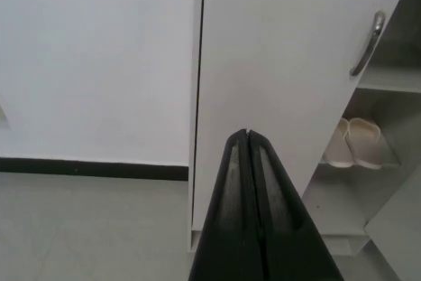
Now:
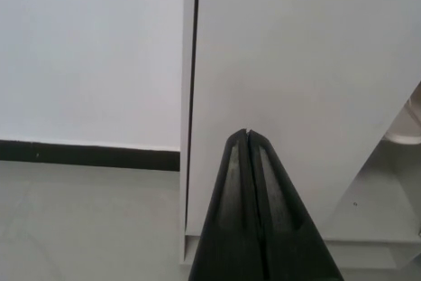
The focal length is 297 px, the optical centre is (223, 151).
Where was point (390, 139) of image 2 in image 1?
[330, 163]
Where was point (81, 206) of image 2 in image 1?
[112, 209]
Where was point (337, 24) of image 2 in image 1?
[279, 116]
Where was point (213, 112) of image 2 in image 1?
[212, 158]
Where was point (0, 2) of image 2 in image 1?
[62, 69]
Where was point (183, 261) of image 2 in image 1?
[190, 250]
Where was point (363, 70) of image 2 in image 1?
[298, 136]
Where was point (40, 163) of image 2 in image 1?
[77, 176]
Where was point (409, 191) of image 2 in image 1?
[359, 195]
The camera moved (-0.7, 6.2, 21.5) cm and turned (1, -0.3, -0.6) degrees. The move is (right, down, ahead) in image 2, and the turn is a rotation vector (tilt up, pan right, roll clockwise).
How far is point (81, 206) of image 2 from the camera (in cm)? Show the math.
Same point in image 1: (112, 209)
Lens distortion: small
Without the rotation = (112, 209) rotated by (-1, 0.3, 0.6) degrees = (113, 213)
Shift in x = 113 - 81 = 32 px
Pixels from centre = 113 - 223 = -110 px
Depth = (focal length × move right - pixels from centre × move ahead) / shift = (297 × (-0.7) - (-110) × 21.5) / 32 = (-207.9 - (-2365)) / 32 = 2157.1 / 32 = 67.4 cm
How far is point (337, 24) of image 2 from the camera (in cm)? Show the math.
Same point in image 1: (279, 116)
Lens distortion: small
Without the rotation = (279, 116) rotated by (-1, 0.3, 0.6) degrees = (281, 122)
Shift in y = 122 - 24 = 98 px
Pixels from centre = 122 - 151 = -29 px
Depth = (focal length × move down - pixels from centre × move ahead) / shift = (297 × 6.2 - (-29) × 21.5) / 98 = (1841.4 - (-623.5)) / 98 = 2464.9 / 98 = 25.2 cm
